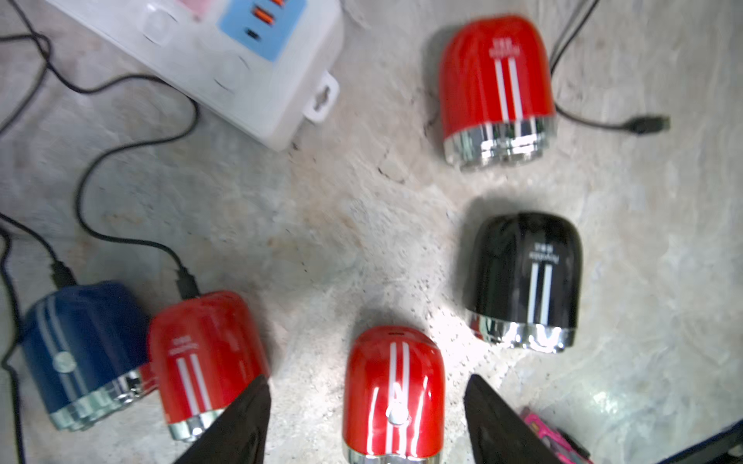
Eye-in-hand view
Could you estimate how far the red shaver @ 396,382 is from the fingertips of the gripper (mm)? 46 millimeters.
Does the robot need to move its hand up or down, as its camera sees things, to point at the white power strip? Up.
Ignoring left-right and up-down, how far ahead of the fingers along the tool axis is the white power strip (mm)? 86 millimeters.
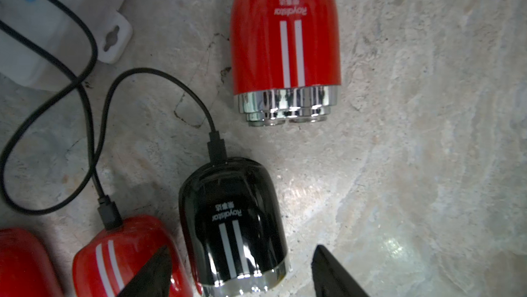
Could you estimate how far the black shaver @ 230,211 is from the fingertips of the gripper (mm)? 18 millimeters.
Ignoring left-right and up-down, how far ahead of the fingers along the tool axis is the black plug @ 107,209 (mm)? 24 millimeters.
